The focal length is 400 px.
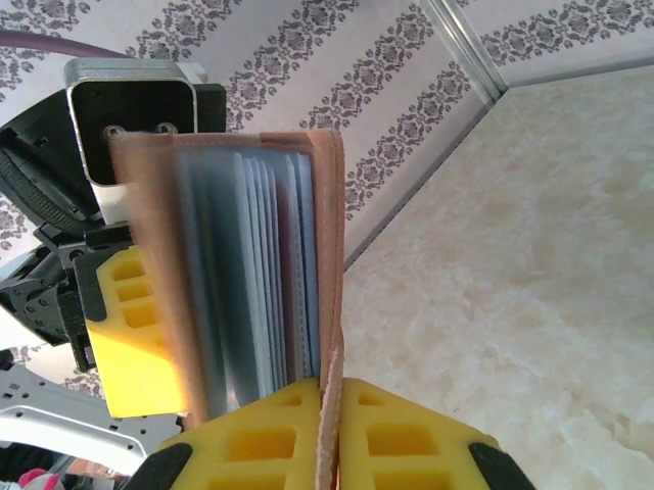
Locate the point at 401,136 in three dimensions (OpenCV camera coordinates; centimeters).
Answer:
(14.6, -22.4, 79.4)

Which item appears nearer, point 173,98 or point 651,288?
point 173,98

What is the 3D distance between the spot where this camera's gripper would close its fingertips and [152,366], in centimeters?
5.8

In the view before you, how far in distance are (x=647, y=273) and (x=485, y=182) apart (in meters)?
0.30

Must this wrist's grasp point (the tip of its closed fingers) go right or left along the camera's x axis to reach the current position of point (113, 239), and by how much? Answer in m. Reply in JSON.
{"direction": "left", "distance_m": 0.089}

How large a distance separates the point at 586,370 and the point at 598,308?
0.06m

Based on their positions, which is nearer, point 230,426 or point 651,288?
point 230,426

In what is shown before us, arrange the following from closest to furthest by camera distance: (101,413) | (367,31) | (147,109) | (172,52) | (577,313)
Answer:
1. (147,109)
2. (577,313)
3. (101,413)
4. (172,52)
5. (367,31)

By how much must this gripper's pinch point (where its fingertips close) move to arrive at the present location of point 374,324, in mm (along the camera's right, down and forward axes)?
(68, 74, 493)

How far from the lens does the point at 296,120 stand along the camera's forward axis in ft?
2.37

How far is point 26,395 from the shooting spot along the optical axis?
15.83 inches

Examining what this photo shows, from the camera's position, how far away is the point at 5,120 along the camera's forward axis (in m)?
0.58

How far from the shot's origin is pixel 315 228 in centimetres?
8.5

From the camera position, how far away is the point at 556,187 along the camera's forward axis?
507 mm

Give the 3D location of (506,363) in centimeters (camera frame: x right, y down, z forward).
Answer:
(17.8, 11.4, 39.7)

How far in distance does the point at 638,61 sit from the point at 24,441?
2.898 ft

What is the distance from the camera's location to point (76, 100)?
5.67 inches

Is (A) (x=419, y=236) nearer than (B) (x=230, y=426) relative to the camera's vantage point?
No

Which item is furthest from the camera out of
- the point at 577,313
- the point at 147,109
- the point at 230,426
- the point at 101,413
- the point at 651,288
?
the point at 101,413

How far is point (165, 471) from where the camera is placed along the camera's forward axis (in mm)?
56

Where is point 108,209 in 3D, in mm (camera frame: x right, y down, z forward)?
(-98, -18, 179)

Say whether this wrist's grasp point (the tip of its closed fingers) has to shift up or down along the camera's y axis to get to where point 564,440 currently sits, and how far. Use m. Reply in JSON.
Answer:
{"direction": "down", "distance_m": 0.117}

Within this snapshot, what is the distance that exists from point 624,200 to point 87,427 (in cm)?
60.6

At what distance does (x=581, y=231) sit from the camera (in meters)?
0.43

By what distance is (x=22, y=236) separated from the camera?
1.879ft

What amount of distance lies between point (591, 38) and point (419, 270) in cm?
42.7

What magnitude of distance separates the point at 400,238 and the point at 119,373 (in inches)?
23.86
